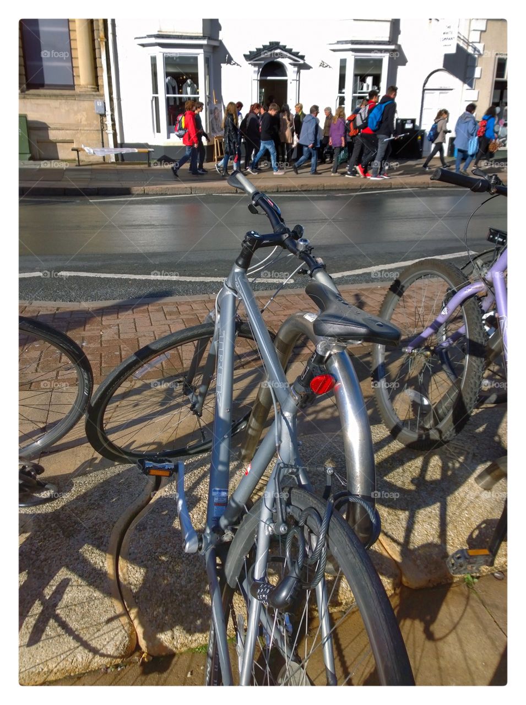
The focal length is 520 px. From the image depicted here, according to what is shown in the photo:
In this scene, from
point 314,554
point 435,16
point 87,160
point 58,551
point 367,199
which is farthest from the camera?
point 87,160

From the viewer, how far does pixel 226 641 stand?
155 cm

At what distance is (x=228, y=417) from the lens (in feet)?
6.59

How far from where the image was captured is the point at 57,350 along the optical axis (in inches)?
116

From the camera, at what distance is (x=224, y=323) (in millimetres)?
2111

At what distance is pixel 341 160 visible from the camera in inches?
666

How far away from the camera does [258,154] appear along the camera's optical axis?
14.6m

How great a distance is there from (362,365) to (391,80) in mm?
19475

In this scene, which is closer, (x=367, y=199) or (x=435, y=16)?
(x=435, y=16)

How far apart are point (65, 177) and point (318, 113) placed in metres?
8.05

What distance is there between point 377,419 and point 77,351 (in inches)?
75.0

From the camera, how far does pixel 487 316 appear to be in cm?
298

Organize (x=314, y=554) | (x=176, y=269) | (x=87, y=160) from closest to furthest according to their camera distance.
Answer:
1. (x=314, y=554)
2. (x=176, y=269)
3. (x=87, y=160)

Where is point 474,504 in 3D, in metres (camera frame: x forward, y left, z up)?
(2.61, -1.06, -0.76)

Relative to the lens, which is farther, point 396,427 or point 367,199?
point 367,199

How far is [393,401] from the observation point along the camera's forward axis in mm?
3232

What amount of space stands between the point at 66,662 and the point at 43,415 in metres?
1.76

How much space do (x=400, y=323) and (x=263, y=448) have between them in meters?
2.61

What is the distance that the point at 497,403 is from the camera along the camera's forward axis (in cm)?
341

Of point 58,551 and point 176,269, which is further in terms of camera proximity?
point 176,269

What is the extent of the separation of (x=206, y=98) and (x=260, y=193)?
19.0 m

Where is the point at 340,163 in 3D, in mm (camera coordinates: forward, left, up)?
(17438, -2584, 6323)

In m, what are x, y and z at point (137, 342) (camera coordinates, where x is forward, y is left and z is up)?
(4.43, 1.06, 0.09)
